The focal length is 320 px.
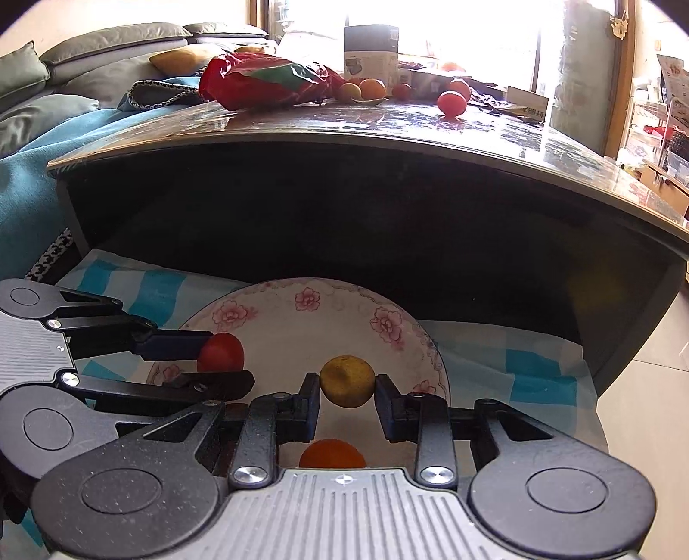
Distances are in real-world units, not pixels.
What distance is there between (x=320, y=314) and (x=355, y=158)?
11.0cm

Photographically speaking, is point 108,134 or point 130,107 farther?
point 130,107

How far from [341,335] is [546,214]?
0.496 feet

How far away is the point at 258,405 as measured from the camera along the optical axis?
91 mm

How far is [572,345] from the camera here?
0.671 ft

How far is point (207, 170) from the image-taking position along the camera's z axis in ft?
0.62

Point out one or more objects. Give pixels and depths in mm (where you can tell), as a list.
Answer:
- brownish-yellow round fruit [347, 381]: 131 mm
- glossy tabletop [388, 129]: 159 mm
- red bag [267, 82]: 207 mm
- orange fruit [333, 453]: 134 mm
- sofa [64, 86]

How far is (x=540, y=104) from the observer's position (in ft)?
1.45

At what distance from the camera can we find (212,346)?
172 millimetres

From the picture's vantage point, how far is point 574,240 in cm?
15.4

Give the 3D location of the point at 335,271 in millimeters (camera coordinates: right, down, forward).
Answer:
(-7, -23, 227)

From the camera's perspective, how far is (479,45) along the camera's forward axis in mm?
1549

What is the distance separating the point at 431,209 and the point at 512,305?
93 millimetres

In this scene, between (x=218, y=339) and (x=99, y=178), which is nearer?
(x=218, y=339)

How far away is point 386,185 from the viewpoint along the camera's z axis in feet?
0.55

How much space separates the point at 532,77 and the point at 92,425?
2587 mm

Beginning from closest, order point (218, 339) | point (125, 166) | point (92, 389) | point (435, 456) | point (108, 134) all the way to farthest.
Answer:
point (435, 456), point (92, 389), point (218, 339), point (125, 166), point (108, 134)

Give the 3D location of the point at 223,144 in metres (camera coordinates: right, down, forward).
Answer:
(-0.075, -0.099, 0.171)
